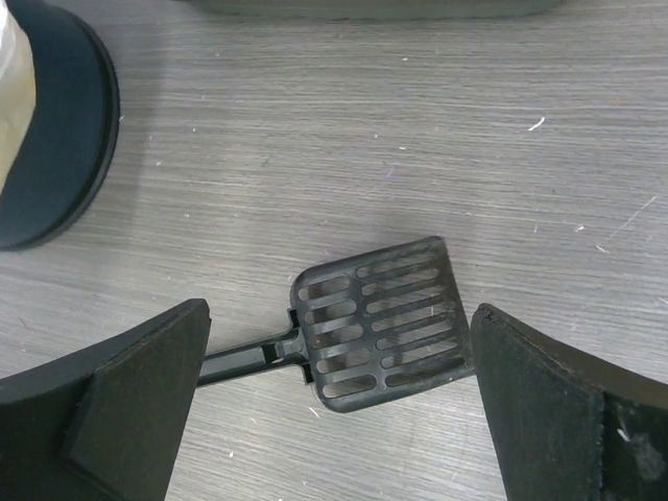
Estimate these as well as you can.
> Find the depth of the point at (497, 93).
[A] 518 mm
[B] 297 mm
[B]
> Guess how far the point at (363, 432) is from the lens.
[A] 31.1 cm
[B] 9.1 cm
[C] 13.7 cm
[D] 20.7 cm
[A]
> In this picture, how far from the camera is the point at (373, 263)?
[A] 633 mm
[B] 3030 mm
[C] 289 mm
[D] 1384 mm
[C]
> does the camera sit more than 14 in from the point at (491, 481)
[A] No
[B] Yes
[A]
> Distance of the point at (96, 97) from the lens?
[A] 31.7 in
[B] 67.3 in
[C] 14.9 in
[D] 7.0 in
[C]
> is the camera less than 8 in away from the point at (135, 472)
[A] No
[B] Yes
[B]
